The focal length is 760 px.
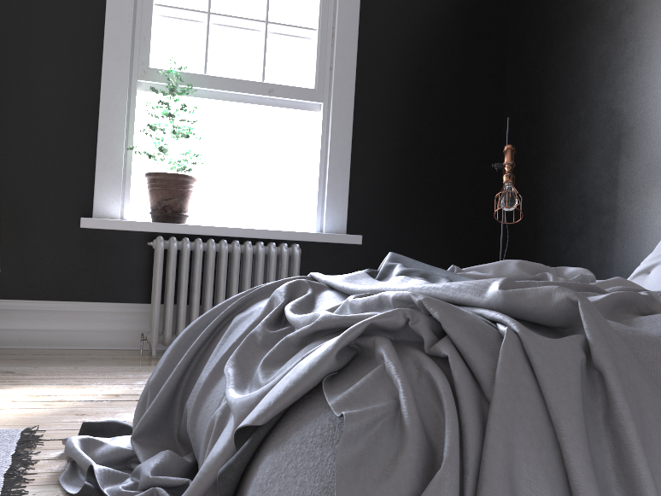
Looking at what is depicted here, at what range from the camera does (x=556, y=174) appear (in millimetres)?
5582

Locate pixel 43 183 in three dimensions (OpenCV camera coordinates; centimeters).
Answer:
(-197, -44, 526)

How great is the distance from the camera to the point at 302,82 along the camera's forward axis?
5715 millimetres

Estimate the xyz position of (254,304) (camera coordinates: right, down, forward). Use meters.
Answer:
(-0.29, 0.22, 2.91)

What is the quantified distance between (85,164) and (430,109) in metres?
2.71

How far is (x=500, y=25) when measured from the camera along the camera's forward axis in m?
6.31

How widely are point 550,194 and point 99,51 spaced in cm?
343

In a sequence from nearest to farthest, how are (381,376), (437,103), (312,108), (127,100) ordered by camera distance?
(381,376)
(127,100)
(312,108)
(437,103)

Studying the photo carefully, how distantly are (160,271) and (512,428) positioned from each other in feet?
12.8

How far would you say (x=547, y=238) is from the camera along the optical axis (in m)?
5.65

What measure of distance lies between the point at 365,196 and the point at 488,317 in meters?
4.18

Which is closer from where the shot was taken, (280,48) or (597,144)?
(597,144)

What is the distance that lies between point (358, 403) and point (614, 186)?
387 cm

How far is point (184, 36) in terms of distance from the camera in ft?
17.8

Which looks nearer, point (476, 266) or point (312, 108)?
point (476, 266)

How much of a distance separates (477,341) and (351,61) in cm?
439

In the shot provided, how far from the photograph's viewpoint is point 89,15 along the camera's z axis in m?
5.32

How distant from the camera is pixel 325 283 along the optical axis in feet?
9.35

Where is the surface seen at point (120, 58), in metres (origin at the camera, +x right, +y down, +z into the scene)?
(-1.45, -1.31, 5.25)

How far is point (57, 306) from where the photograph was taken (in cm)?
529

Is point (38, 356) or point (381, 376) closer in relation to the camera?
point (381, 376)

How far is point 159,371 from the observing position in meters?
2.91

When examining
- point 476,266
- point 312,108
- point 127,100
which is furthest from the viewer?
point 312,108
